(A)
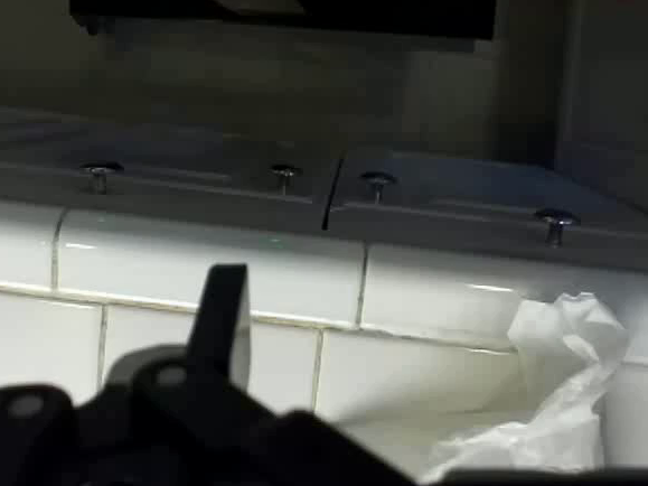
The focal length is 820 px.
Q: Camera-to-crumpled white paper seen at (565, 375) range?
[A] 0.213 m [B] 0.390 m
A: [B]
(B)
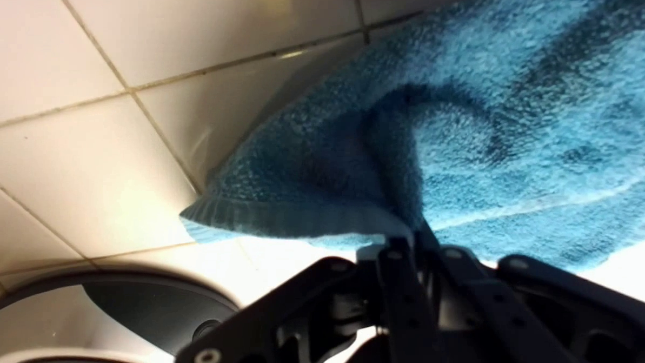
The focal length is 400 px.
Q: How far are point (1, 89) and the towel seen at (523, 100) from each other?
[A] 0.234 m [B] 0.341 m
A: [A]
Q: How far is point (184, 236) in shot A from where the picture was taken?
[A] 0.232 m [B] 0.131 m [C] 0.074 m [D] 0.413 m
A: [D]
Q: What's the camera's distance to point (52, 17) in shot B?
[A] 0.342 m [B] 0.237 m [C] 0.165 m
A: [C]
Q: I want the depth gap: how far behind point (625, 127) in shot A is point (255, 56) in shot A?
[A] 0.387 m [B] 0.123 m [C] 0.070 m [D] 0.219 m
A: [A]
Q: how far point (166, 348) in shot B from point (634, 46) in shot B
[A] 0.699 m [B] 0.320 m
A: [B]
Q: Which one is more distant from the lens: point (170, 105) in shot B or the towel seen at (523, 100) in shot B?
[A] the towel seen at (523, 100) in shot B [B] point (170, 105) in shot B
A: [B]
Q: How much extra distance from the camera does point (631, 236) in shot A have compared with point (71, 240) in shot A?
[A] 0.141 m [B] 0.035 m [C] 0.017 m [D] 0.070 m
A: [A]
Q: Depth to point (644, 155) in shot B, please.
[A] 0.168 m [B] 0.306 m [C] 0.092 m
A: [A]
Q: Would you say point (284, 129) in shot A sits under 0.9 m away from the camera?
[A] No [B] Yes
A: [A]
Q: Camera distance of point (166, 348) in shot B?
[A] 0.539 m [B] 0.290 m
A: [B]
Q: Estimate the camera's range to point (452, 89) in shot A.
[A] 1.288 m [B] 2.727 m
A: [A]
